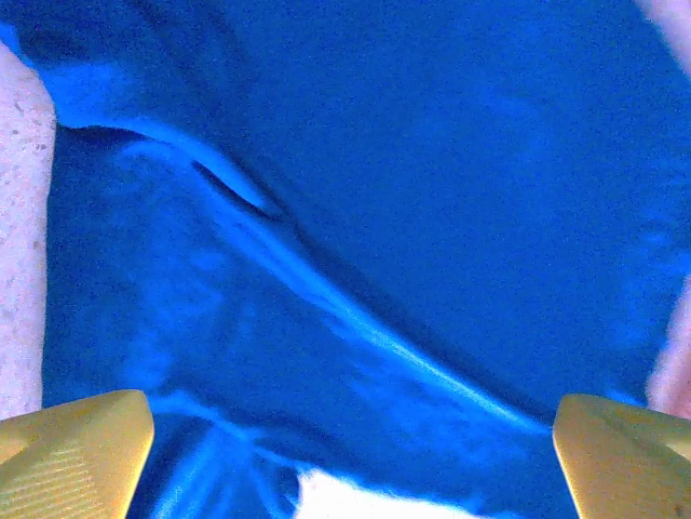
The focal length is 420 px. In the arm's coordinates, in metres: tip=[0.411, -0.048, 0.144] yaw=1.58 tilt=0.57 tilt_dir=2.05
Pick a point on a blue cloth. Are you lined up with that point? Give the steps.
Blue cloth: pixel (335, 233)
Going straight down, the gripper lands at: (217, 272)
Offset right in the image ≈ 0.066 m
Offset up in the image ≈ 0.014 m
Image right, in the arm's axes = (cos(yaw), sin(yaw)) = (cos(1.58), sin(1.58)) = (-0.009, 1.000)
Image up, in the arm's axes = (-sin(yaw), cos(yaw)) = (-1.000, -0.009)
Move = offset right * image right + offset up * image up = 0.066 * (-0.009, 1.000) + 0.014 * (-1.000, -0.009) = (-0.015, 0.066) m
Goal = tip + move = (0.411, -0.048) + (-0.015, 0.066) = (0.396, 0.018) m
Length of the move = sqrt((-0.015)^2 + 0.066^2) = 0.068 m
Lined up (within 0.02 m)? 0.068 >= 0.02, so no
